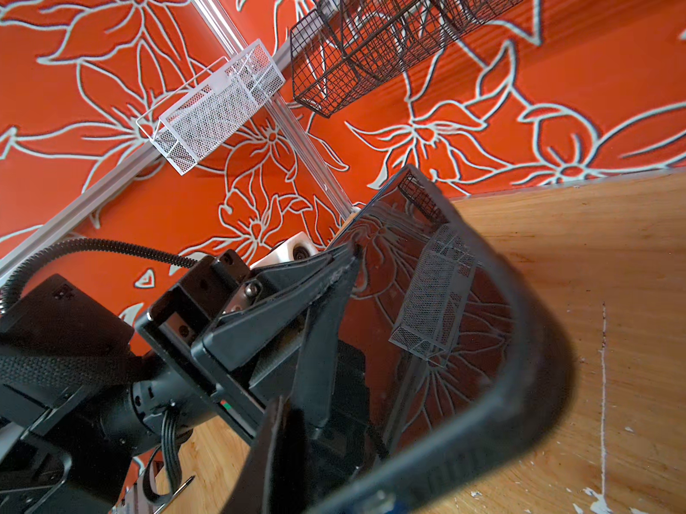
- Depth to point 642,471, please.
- 24.1 centimetres
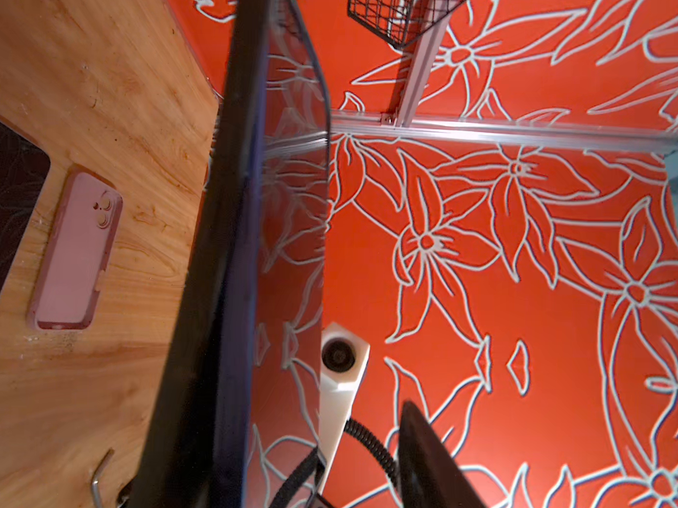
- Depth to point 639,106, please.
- 63.4 centimetres
